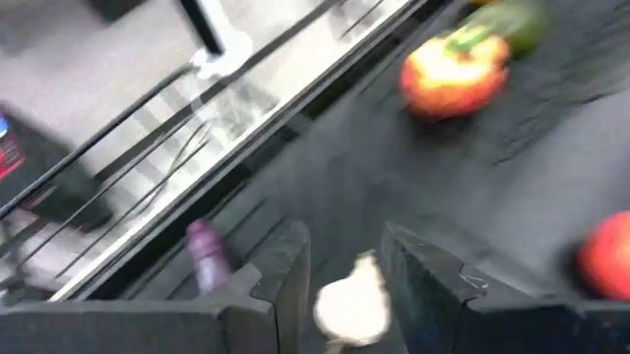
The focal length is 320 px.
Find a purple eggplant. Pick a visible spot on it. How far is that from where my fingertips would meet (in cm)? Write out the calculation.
Where the fingertips would meet: pixel (347, 235), depth ≈ 11.0 cm
Purple eggplant: pixel (207, 254), depth ≈ 25.1 cm
Forward = object depth - fingertip depth = 25.1 - 11.0 = 14.1 cm
Right of the fingertips ≈ -9.8 cm
Down from the fingertips ≈ 4.0 cm
Total distance = √(forward² + right² + down²) = √(14.1² + (-9.8)² + 4.0²) = 17.6 cm
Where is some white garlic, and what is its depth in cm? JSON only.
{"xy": [351, 307], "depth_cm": 21.3}
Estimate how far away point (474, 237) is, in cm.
25.9
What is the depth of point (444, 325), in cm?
6.3
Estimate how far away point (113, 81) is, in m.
1.709
